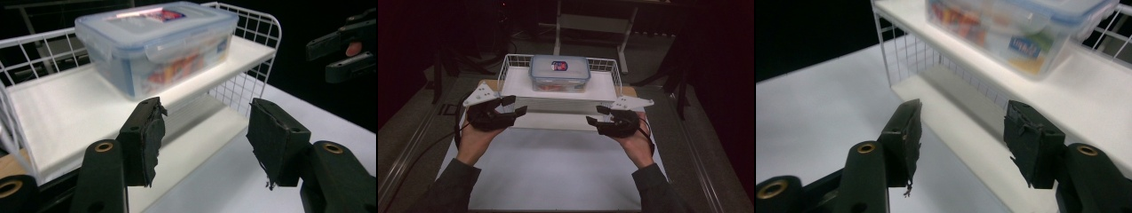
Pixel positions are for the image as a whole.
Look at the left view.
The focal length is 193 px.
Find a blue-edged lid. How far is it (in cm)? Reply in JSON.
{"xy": [155, 20], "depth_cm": 25.8}
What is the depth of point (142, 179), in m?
0.078
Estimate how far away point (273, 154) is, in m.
0.082
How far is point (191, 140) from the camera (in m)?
0.416
